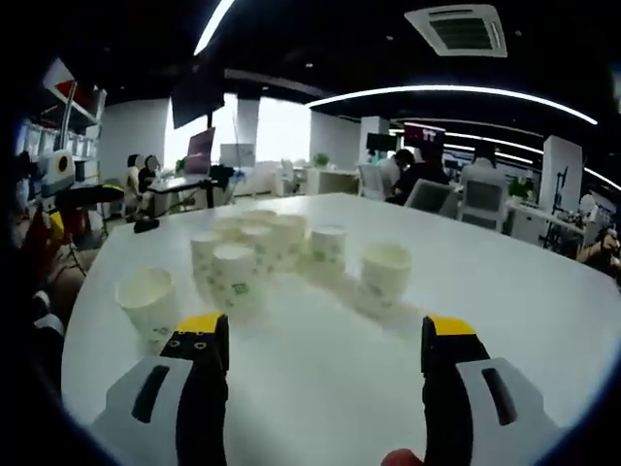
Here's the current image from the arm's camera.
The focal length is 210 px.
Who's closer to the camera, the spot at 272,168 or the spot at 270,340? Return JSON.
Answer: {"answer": "spot at 270,340"}
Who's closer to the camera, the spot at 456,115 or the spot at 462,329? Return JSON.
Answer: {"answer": "spot at 462,329"}
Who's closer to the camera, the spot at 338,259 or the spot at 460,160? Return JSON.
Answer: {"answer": "spot at 338,259"}
